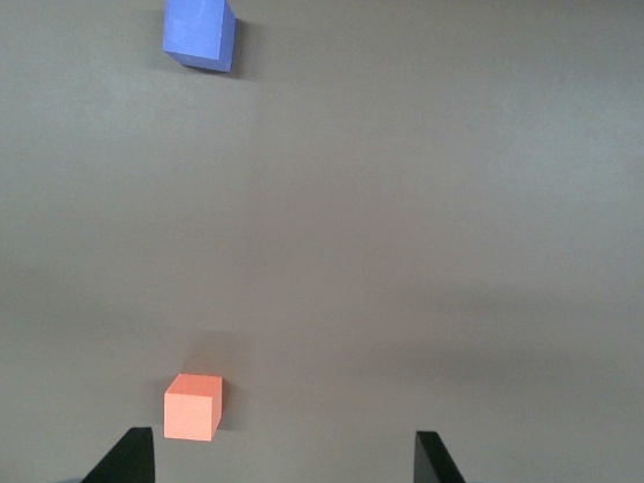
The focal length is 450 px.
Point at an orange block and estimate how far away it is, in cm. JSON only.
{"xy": [193, 398], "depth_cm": 55.6}
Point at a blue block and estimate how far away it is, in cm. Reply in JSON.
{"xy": [198, 25], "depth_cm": 45.6}
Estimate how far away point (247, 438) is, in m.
0.634
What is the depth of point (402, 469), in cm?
64.4
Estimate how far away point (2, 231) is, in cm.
56.6
